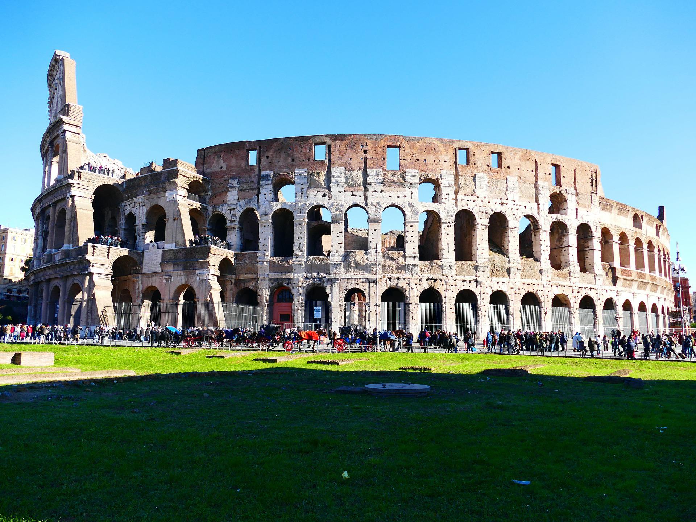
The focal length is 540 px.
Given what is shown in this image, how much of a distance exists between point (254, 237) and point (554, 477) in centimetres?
3462

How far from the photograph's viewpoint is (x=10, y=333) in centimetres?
3150

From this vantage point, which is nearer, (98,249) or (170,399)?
(170,399)

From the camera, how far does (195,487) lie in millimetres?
5230

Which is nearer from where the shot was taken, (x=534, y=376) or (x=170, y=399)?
(x=170, y=399)

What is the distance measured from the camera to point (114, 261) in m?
34.9

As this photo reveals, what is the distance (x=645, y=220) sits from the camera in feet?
145

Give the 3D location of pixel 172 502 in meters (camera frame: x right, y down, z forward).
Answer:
(-1.57, 2.17, 4.83)

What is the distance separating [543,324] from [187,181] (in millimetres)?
25844

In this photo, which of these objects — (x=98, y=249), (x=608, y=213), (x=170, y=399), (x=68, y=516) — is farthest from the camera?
(x=608, y=213)

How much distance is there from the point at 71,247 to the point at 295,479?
34.5 meters

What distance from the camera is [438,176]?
117 feet

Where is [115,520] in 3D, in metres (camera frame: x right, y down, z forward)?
(-1.92, 2.13, 4.43)

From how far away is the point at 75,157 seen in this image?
1528 inches

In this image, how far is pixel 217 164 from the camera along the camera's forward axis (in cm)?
3759

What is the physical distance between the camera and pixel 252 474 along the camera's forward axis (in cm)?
557

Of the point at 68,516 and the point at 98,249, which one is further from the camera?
the point at 98,249

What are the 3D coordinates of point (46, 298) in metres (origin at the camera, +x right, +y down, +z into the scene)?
(-21.03, 2.61, 37.56)

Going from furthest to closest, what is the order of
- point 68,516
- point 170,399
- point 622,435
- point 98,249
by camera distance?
point 98,249 > point 170,399 > point 622,435 > point 68,516

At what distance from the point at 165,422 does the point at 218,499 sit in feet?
11.6

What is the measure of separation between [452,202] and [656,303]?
22034 mm

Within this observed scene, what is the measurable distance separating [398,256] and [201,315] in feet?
42.2

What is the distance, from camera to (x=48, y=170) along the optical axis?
1662 inches
